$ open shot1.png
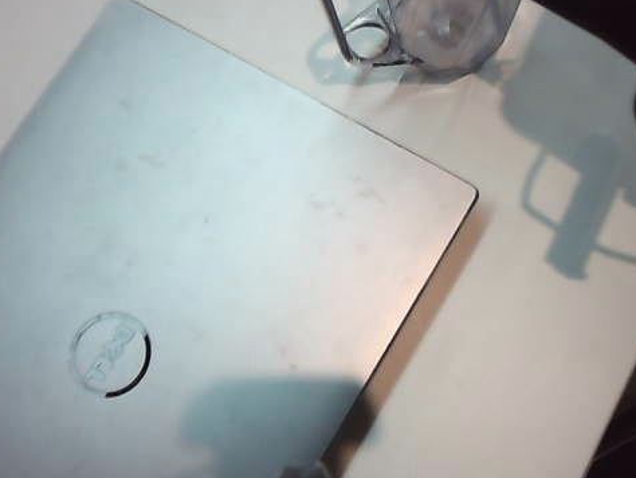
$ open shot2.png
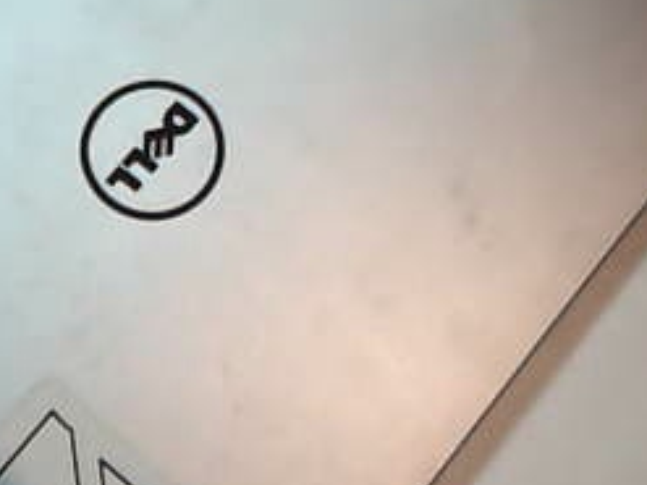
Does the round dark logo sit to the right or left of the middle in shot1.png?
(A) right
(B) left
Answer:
(B)
